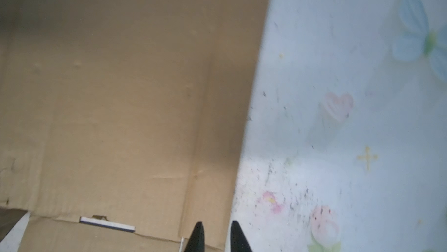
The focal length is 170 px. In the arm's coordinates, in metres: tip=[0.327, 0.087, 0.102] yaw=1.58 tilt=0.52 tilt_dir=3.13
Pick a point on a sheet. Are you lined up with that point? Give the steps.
Sheet: at (103, 109)
Spot straight below the gripper: (212, 189)
Offset right in the image ≈ -0.117 m
Offset up in the image ≈ 0.082 m
Image right, in the arm's axes = (cos(yaw), sin(yaw)) = (cos(1.58), sin(1.58)) = (-0.009, 1.000)
Image up, in the arm's axes = (-sin(yaw), cos(yaw)) = (-1.000, -0.009)
Move = offset right · image right + offset up · image up = -0.117 · (-0.009, 1.000) + 0.082 · (-1.000, -0.009) = (-0.081, -0.118) m
New position = tip + move = (0.327, 0.087) + (-0.081, -0.118) = (0.246, -0.031) m
Distance to move = √((-0.081)² + (-0.118)²) = 0.143 m
Lined up (within 0.02 m)? 0.143 ≥ 0.02, so no
